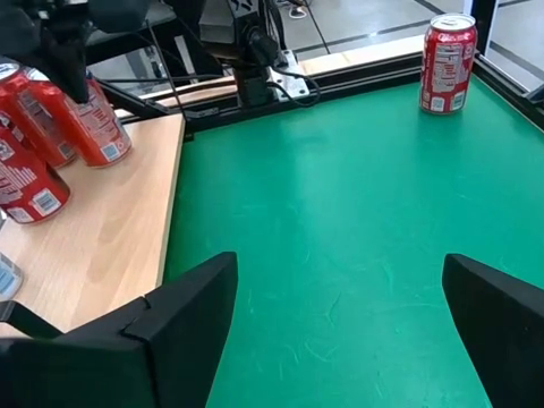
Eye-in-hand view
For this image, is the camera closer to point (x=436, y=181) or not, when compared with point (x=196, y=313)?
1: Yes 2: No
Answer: 2: No
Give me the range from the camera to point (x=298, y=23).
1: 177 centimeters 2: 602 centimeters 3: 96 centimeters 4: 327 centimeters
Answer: 4: 327 centimeters
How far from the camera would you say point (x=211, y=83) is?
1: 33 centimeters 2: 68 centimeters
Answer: 2: 68 centimeters
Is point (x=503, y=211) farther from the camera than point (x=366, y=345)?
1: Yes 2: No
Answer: 1: Yes
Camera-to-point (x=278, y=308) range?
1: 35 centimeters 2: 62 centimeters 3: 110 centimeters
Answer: 1: 35 centimeters
